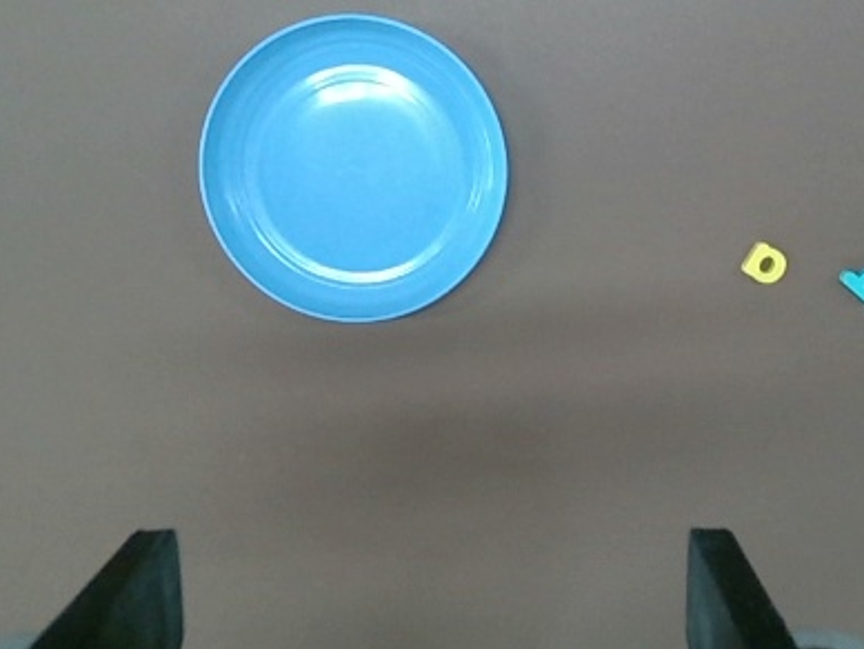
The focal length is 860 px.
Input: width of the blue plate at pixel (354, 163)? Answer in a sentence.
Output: My estimate is 19.5 centimeters.
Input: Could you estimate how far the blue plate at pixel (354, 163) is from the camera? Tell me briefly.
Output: Roughly 57.0 centimeters from the viewpoint.
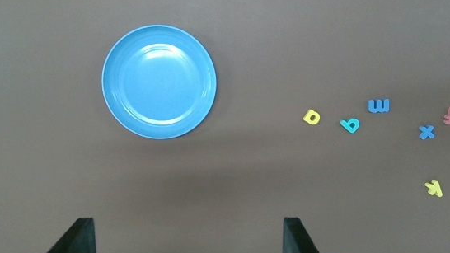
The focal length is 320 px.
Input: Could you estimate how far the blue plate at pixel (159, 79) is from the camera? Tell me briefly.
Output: Roughly 56.9 centimeters from the viewpoint.
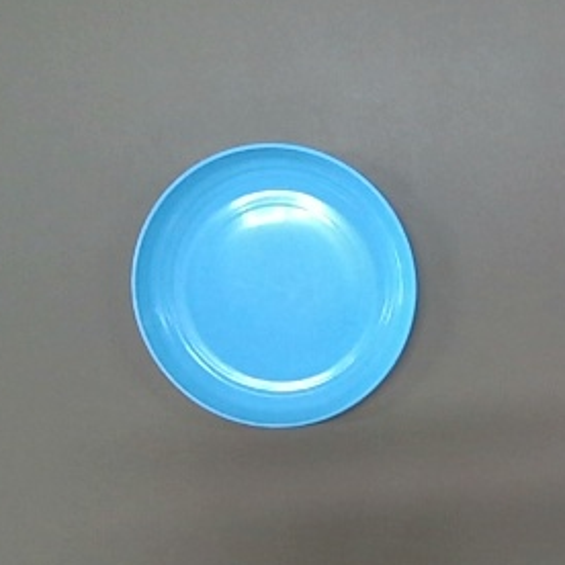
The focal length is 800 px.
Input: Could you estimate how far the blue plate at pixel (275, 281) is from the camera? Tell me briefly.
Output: Roughly 56.9 centimeters from the viewpoint.
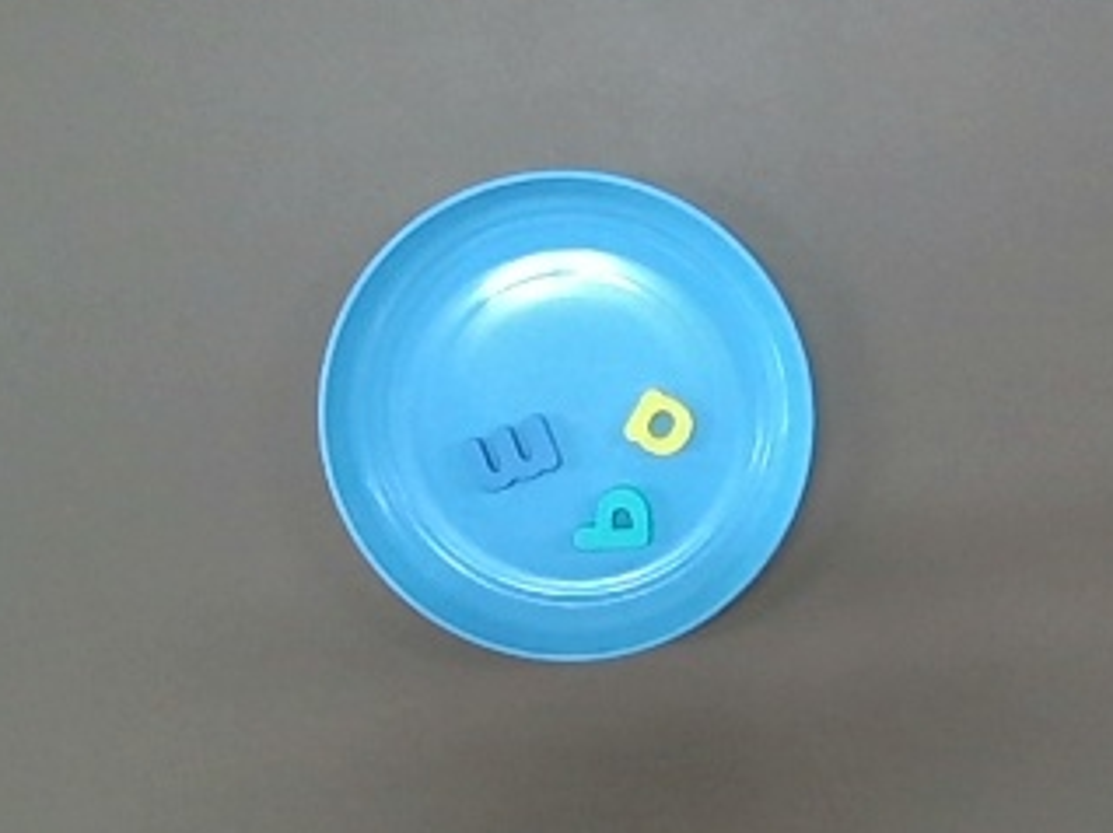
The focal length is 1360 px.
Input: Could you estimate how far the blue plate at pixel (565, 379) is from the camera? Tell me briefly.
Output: Roughly 56.0 centimeters from the viewpoint.
